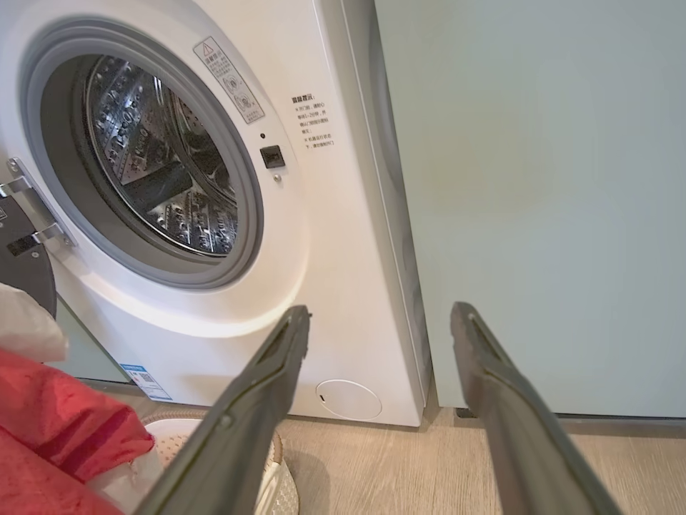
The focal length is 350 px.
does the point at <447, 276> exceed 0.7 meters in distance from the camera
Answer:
no
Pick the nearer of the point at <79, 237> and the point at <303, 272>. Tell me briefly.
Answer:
the point at <303, 272>
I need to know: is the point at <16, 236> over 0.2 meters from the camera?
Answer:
yes
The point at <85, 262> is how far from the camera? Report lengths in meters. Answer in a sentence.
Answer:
The depth is 0.587 meters.
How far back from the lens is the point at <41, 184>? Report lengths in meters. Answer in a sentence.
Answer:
The depth is 0.512 meters.
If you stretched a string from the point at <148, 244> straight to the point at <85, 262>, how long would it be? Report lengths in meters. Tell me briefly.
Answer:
Just about 0.111 meters.
